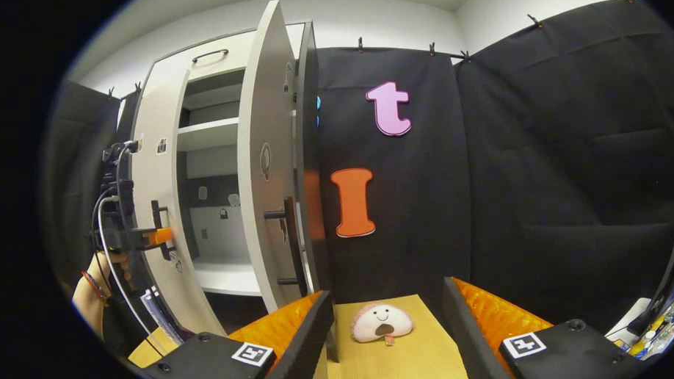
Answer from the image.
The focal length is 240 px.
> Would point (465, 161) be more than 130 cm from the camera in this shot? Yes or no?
No.
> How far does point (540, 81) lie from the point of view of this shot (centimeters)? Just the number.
57.4
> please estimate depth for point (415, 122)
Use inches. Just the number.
38.4
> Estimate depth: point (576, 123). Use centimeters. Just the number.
46.1
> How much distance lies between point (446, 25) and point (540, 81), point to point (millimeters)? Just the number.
1022
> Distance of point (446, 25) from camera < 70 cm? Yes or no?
No.
